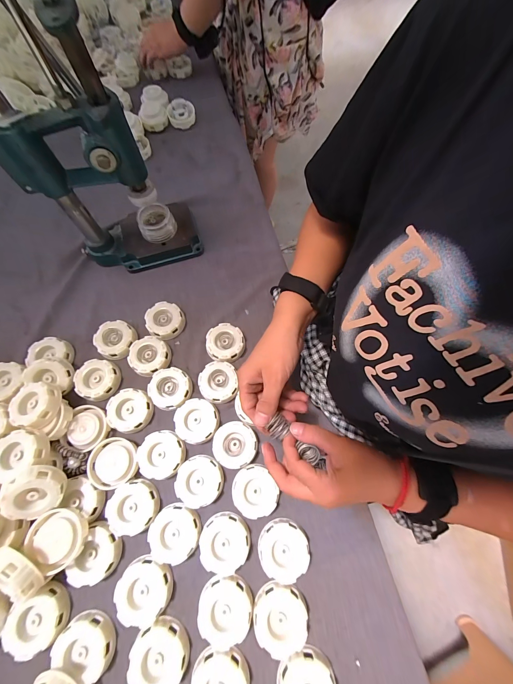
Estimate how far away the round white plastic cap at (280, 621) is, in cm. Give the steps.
Endpoints: (279, 583), (279, 661)
Physical size ≈ 8.9 cm
Size in the image = 661 - 583 = 78 px
Focal length ≈ 270 px
Depth = focal length * physical size / size in the image = 270 * 8.9 / 78 = 30.8 cm
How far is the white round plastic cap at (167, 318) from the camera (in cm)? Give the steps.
Endpoints: (144, 320), (186, 320)
Physical size ≈ 6.9 cm
Size in the image = 186 - 144 = 42 px
Depth = focal length * physical size / size in the image = 270 * 6.9 / 42 = 44.4 cm
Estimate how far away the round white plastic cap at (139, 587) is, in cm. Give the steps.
Endpoints: (143, 555), (143, 629)
Physical size ≈ 8.7 cm
Size in the image = 629 - 555 = 74 px
Depth = focal length * physical size / size in the image = 270 * 8.7 / 74 = 31.7 cm
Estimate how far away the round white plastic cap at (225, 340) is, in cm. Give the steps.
Endpoints: (205, 343), (245, 343)
Physical size ≈ 6.5 cm
Size in the image = 245 - 205 = 40 px
Depth = focal length * physical size / size in the image = 270 * 6.5 / 40 = 43.9 cm
